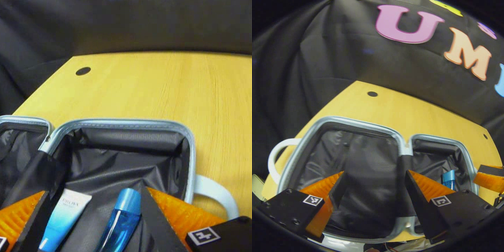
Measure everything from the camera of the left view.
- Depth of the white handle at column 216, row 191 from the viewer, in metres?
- 0.253 metres.
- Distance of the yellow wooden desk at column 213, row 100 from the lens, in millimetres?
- 416 millimetres.
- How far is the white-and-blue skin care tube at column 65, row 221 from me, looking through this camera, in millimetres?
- 257 millimetres.
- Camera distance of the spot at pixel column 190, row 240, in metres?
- 0.071 metres.
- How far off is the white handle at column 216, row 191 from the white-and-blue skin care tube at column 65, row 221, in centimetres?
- 24.8 centimetres.
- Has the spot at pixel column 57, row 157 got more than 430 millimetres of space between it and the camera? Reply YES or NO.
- NO.
